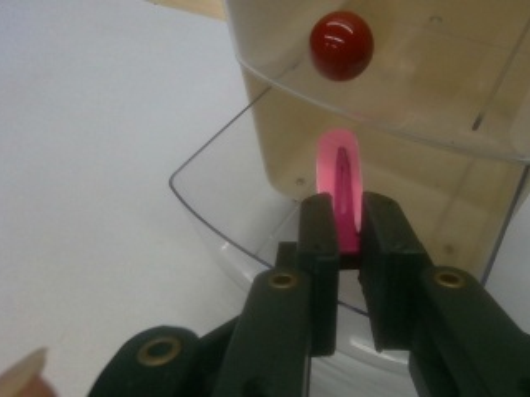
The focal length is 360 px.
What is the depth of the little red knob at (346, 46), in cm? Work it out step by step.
Physical size ≈ 1.6 cm
Edge pixels: (310, 46), (373, 46)
Apparent size = 373 - 310 = 63 px
Distance from the camera = focal length * physical size / apparent size = 360 * 1.6 / 63 = 9.1 cm
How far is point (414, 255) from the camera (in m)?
0.075
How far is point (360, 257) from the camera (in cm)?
9.5
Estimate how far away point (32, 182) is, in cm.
26.1
